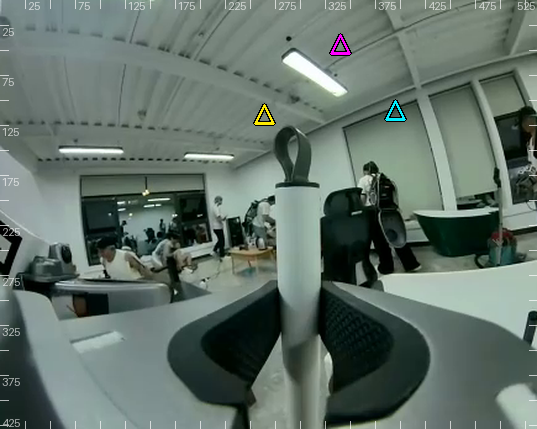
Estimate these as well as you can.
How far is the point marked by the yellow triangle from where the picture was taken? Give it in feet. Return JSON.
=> {"estimate_ft": 10.4}
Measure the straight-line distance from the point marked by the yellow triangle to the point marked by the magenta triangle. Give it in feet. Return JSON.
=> {"estimate_ft": 6.1}
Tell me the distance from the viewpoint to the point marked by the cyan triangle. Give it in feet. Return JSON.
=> {"estimate_ft": 8.2}
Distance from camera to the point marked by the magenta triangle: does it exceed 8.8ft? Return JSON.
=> {"estimate": false}
